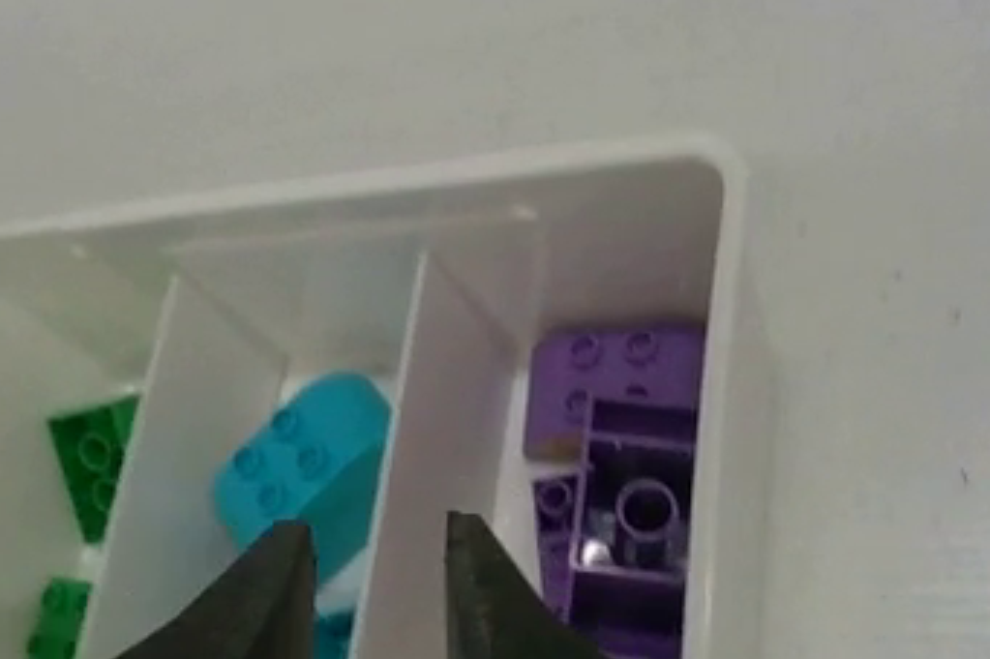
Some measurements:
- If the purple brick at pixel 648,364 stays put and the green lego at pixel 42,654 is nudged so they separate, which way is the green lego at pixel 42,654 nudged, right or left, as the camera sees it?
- Left
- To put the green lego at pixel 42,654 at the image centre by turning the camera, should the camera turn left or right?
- Left
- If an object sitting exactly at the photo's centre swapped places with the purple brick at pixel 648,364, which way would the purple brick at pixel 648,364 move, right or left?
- Left
